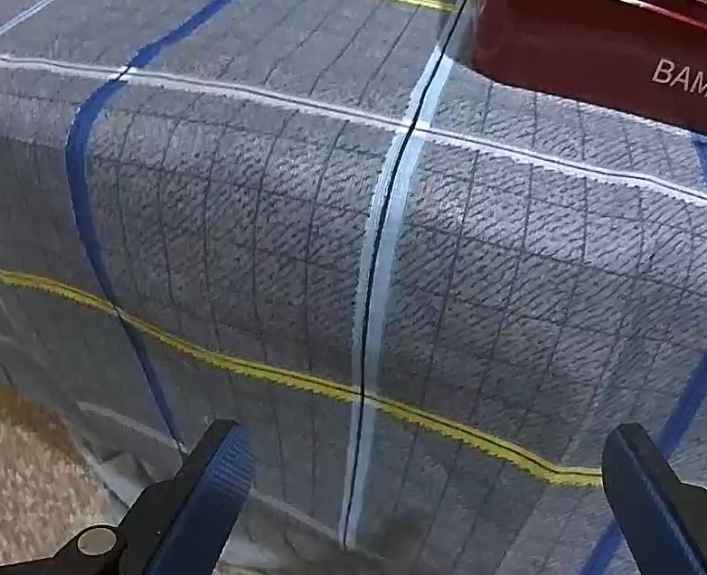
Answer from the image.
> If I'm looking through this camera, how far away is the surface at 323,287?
160 mm
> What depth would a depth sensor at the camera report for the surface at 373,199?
148 mm
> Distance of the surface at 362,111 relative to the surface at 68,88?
108 mm
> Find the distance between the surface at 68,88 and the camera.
172 mm
